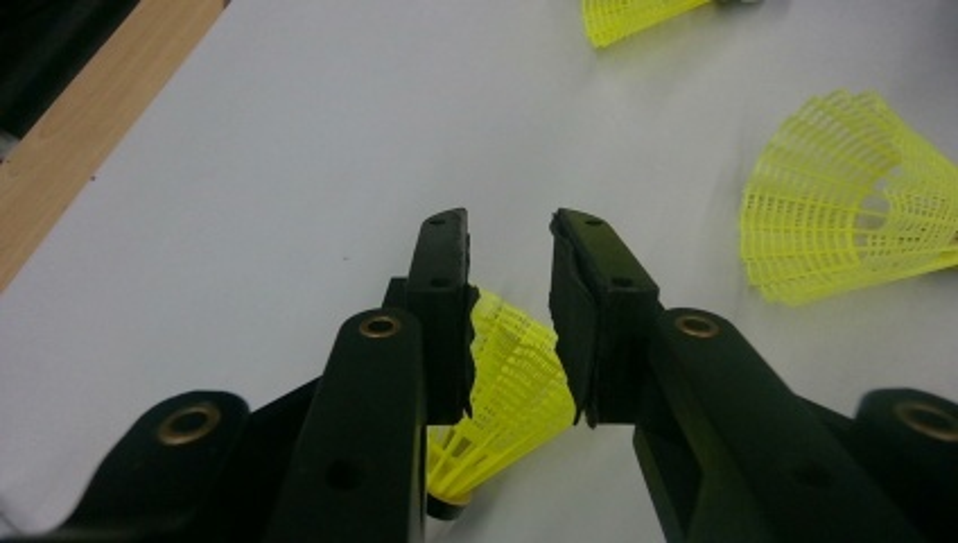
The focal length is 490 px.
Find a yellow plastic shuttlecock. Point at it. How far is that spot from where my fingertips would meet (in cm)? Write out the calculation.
Where the fingertips would meet: pixel (522, 280), depth ≈ 11.2 cm
Yellow plastic shuttlecock: pixel (850, 204), depth ≈ 16.6 cm
Ahead = object depth − fingertip depth = 16.6 − 11.2 = 5.4 cm
Right of the fingertips ≈ 11.7 cm
Down from the fingertips ≈ -2.5 cm
Straight-line distance = √(ahead² + right² + down²) = √(5.4² + 11.7² + (-2.5)²) = 13.1 cm
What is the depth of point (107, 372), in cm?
20.9
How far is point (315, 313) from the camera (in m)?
0.202
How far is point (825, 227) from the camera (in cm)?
16.8
